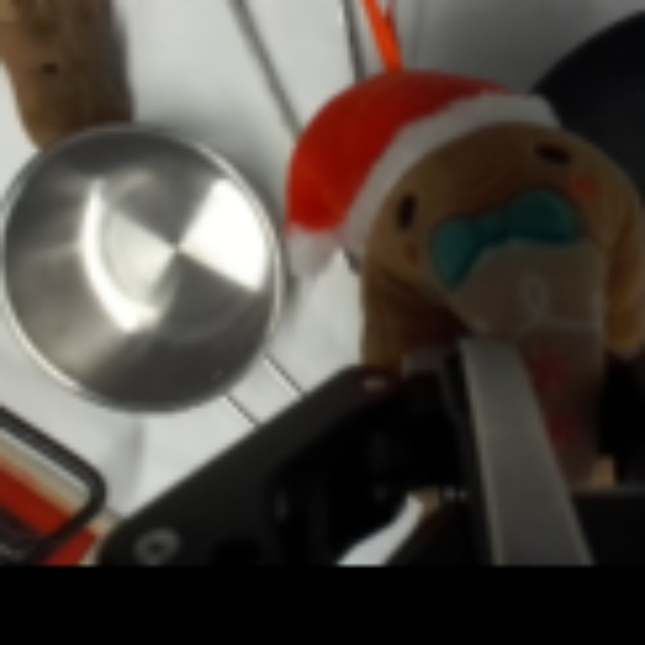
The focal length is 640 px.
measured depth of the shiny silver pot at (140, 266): 0.34 m.
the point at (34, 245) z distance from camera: 0.31 m.
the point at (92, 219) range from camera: 0.33 m.
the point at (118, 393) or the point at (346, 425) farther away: The point at (118, 393).
